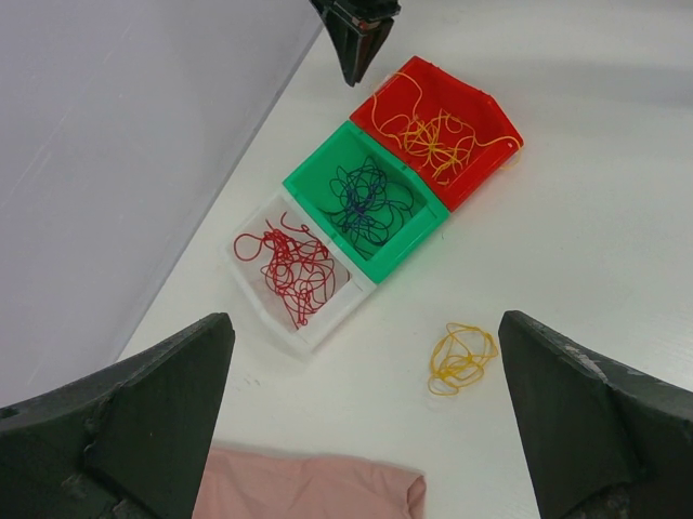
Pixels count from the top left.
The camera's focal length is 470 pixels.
- the pink cloth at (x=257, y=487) lateral side vs the fingertips: Left.
- the pink cloth distance along gripper axis: 5cm.
